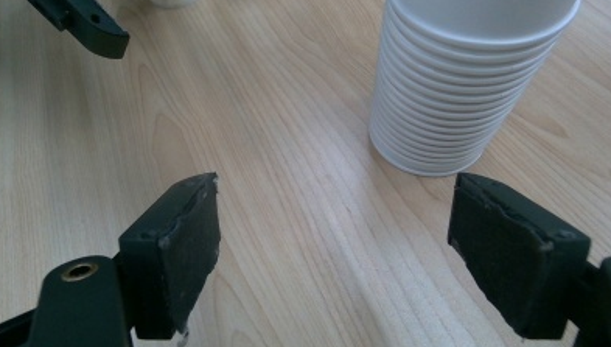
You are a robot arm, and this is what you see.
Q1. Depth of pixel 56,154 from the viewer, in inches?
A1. 9.1

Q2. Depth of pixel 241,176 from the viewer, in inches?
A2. 8.3

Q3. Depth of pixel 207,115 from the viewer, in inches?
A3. 9.4

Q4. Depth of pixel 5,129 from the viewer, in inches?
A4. 9.7

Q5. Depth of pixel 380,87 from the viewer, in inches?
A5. 7.0

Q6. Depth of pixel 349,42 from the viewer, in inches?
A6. 10.4

